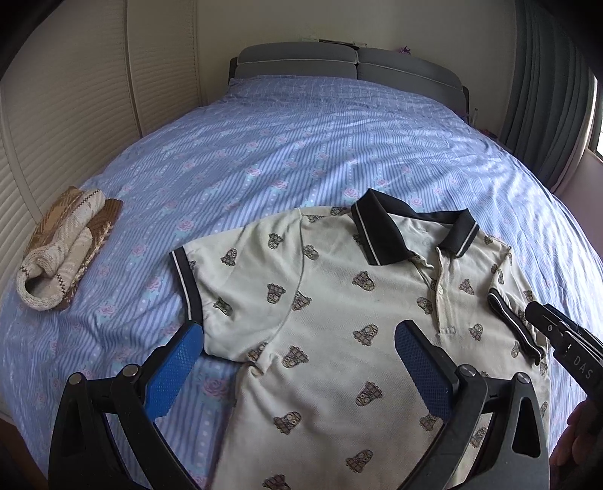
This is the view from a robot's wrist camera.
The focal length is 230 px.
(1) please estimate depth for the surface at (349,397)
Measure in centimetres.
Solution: 15.4 cm.
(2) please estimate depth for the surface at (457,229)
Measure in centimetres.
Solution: 24.5 cm.
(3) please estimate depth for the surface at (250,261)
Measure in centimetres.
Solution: 24.1 cm.
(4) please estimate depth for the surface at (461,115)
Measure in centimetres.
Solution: 119.1 cm.
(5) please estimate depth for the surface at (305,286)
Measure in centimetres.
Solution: 22.2 cm.
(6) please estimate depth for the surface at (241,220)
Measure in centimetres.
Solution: 27.4 cm.
